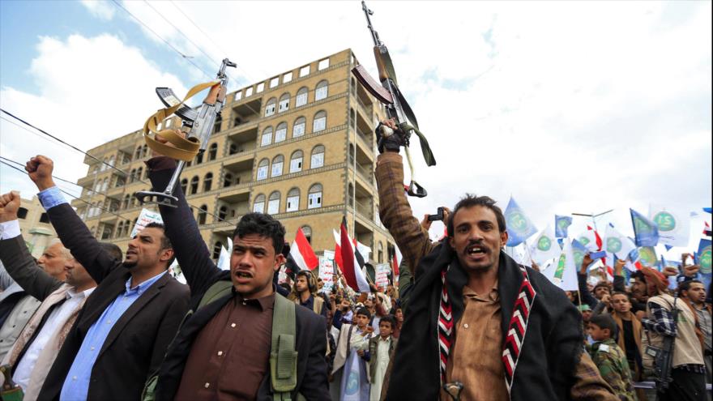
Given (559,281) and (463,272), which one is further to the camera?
(559,281)

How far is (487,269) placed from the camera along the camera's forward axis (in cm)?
181

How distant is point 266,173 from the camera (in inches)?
1042

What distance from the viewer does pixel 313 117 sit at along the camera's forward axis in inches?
1030

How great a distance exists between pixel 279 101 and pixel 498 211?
1127 inches

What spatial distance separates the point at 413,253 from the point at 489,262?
447 mm

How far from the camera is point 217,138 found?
98.4 feet

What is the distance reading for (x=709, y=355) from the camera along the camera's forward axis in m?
0.67

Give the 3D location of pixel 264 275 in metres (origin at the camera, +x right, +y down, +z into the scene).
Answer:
(-0.55, 0.45, 2.06)

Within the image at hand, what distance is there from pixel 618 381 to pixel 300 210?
21764 millimetres

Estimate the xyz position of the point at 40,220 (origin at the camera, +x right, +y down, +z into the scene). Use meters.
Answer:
(-35.72, 2.29, 39.09)

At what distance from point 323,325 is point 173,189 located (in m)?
1.30

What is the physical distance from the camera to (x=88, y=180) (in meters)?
41.2

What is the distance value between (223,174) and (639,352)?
93.1ft

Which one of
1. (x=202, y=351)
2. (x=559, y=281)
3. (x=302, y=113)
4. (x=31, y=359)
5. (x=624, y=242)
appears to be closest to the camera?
(x=202, y=351)

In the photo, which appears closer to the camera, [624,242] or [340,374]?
[340,374]

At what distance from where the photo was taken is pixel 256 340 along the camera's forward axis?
1873mm

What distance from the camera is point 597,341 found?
12.8 ft

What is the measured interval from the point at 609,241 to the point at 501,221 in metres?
12.8

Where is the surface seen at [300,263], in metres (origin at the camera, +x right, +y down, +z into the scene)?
(-1.72, 1.93, 10.56)

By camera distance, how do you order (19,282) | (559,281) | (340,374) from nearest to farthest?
(19,282) < (340,374) < (559,281)

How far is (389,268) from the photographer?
40.2 ft

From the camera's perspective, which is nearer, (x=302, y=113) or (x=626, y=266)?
(x=626, y=266)
